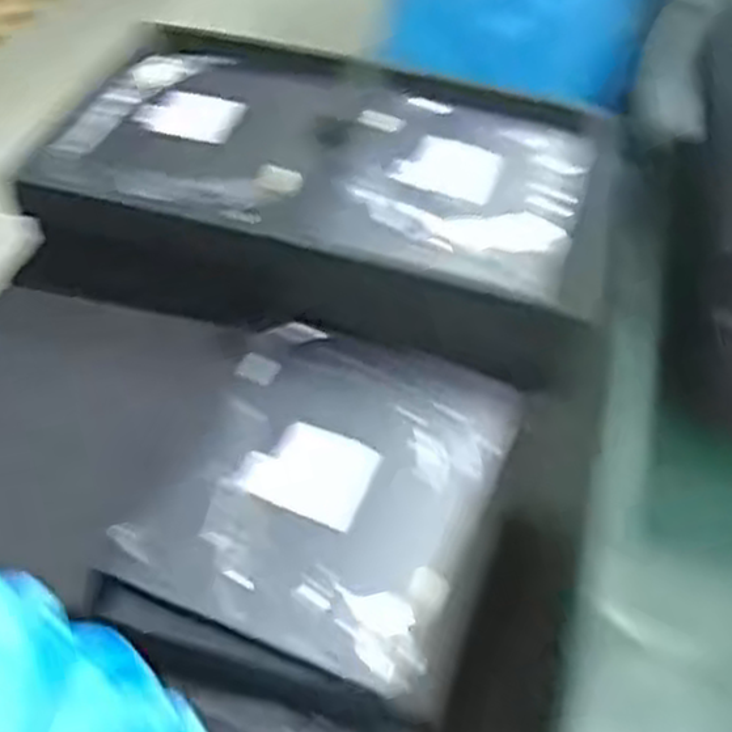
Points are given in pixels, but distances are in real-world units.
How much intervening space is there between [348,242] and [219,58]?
28.7 centimetres

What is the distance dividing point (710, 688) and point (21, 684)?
1.039 ft

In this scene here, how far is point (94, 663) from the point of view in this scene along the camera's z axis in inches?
14.78

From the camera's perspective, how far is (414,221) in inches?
30.73

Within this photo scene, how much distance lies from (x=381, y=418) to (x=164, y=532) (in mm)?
165

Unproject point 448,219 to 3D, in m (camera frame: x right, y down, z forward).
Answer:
(0.058, -0.110, 0.788)

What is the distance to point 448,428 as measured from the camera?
69.2 centimetres

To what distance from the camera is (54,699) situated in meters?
0.347

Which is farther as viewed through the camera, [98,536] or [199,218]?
[199,218]

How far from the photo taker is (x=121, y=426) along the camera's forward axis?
2.206 ft

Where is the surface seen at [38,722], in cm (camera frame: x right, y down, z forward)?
(-10.8, 11.7, 33.3)

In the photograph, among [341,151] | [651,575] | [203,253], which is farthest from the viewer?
[341,151]

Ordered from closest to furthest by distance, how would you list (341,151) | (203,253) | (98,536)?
1. (98,536)
2. (203,253)
3. (341,151)

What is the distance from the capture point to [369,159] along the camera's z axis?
831 mm

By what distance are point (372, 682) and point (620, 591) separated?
135mm

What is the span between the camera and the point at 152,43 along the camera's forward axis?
0.919 meters

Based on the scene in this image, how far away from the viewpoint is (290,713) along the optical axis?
1.935 ft

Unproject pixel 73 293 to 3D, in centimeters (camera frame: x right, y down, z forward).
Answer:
(-22.1, -5.4, 75.9)

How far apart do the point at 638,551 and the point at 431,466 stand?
0.498 feet

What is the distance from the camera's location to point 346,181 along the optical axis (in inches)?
31.57

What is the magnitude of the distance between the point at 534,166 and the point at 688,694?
0.466 metres

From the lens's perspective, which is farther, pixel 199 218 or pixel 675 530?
pixel 199 218

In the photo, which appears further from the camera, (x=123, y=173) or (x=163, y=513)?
(x=123, y=173)
